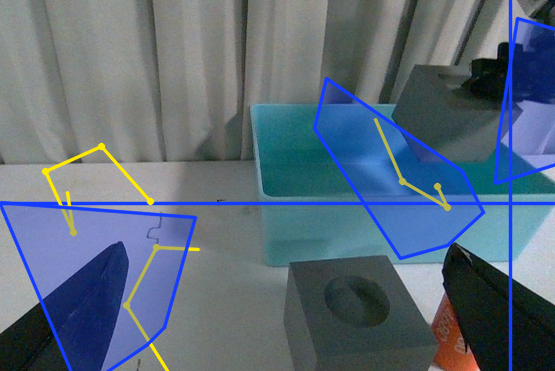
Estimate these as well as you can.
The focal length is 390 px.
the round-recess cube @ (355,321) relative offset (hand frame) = Right 0.079 metres; down 0.186 metres; forward 0.123 metres
